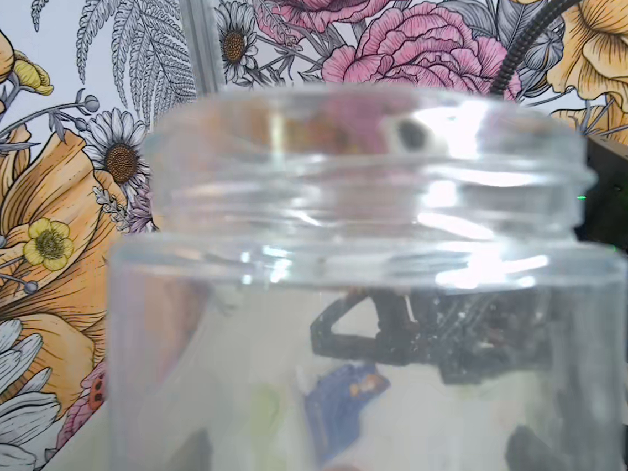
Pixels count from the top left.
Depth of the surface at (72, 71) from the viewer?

51.4cm

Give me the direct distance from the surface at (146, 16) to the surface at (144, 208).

27.1cm

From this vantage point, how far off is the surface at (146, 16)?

60.5cm

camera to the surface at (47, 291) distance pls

52.4cm

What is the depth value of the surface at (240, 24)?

66.3cm

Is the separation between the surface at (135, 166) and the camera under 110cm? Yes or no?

yes

